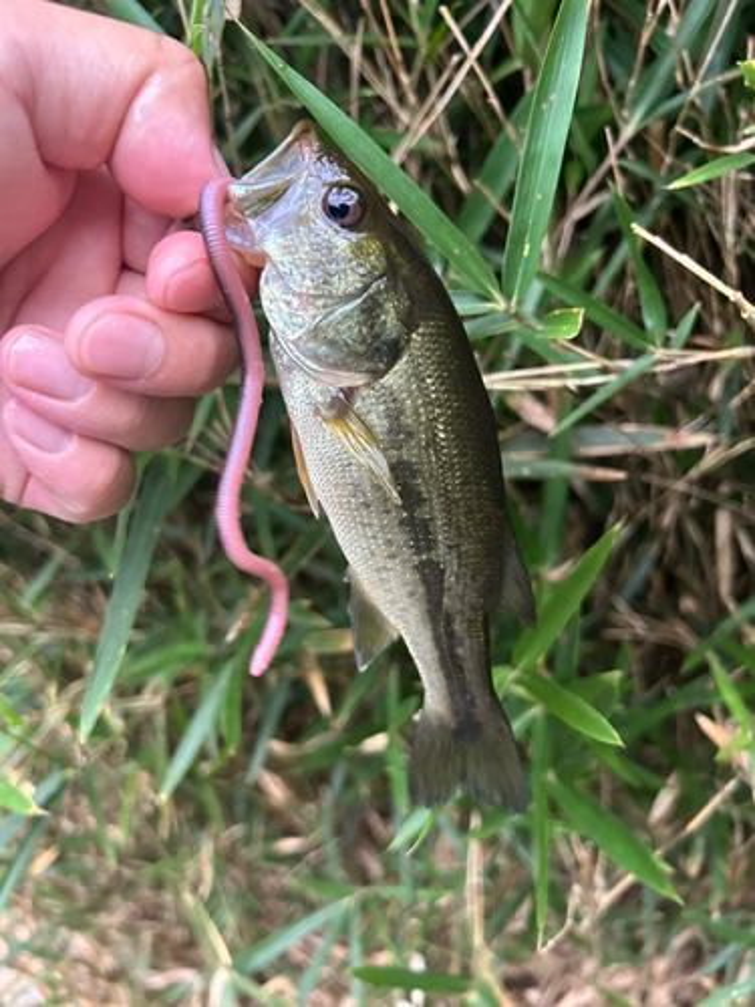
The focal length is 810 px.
Operator: How far does the fish seen at (393, 448) lie from the point of view of this shot?
1. 79 mm
2. 362 mm
3. 170 mm
4. 37 mm
Robot: 3
Operator: How wide is the fish seen at (393, 448) from the gripper's point of view?
1. 74 mm
2. 41 mm
3. 23 mm
4. 12 mm
Robot: 2
Operator: What would a ruler say the fish seen at (393, 448) is, lengthwise?
1. 41 mm
2. 149 mm
3. 283 mm
4. 78 mm
Robot: 2
